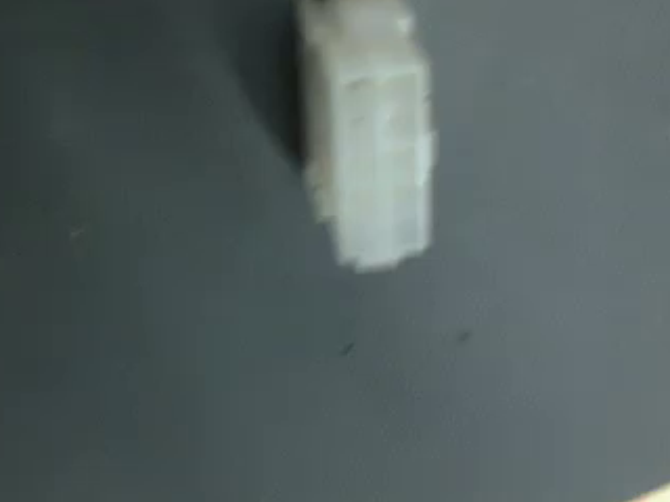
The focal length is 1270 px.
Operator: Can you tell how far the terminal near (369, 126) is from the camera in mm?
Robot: About 138mm
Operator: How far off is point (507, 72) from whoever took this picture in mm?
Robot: About 162mm
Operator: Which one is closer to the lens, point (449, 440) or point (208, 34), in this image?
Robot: Point (208, 34)
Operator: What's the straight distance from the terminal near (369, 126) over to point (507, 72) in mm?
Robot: About 32mm
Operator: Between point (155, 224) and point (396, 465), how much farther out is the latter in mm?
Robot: About 25mm
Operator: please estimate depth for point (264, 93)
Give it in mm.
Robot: About 158mm
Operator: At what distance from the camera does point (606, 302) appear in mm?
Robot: About 181mm
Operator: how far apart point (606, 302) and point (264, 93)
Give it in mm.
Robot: About 58mm
